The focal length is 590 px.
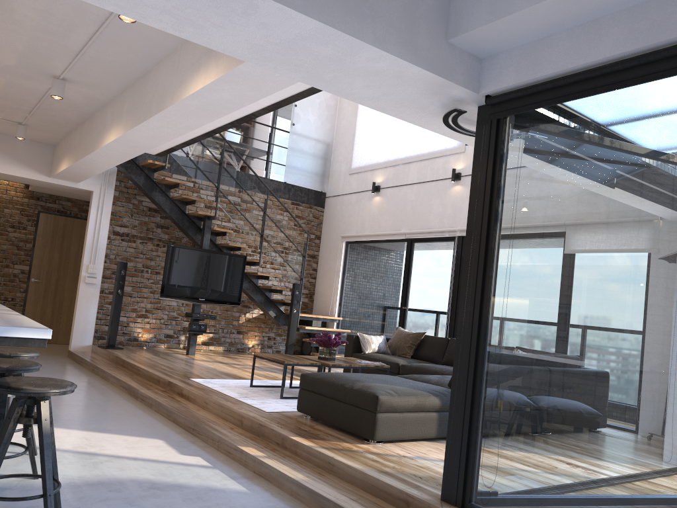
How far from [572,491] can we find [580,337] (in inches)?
25.4

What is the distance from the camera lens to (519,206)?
2.87 meters

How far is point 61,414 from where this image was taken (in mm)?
4764

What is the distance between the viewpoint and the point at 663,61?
2.29m

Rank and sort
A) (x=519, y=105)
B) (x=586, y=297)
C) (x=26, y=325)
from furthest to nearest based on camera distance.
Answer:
(x=519, y=105) > (x=586, y=297) > (x=26, y=325)

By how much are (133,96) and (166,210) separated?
351 centimetres

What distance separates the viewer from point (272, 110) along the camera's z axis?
546 centimetres

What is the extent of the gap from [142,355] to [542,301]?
6.18m

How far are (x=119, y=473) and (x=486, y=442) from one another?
6.95 ft

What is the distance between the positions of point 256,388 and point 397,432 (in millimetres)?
2192

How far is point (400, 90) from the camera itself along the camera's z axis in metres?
3.02

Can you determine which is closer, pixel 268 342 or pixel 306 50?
pixel 306 50

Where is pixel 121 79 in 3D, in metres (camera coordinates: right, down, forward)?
(-1.89, -1.60, 5.11)

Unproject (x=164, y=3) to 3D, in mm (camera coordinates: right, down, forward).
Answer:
(-703, -1051, 2376)

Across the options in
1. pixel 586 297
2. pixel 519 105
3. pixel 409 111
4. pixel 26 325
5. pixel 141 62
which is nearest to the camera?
pixel 26 325

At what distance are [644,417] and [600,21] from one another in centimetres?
162

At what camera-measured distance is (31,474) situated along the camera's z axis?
276 centimetres

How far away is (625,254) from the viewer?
94.7 inches

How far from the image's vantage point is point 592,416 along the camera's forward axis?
7.97 feet

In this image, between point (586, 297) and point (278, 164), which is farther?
point (278, 164)

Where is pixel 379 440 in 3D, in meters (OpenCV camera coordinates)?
(0.28, 1.22, 4.01)

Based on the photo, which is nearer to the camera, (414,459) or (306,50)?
(306,50)

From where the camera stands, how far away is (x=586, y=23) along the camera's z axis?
2511 millimetres
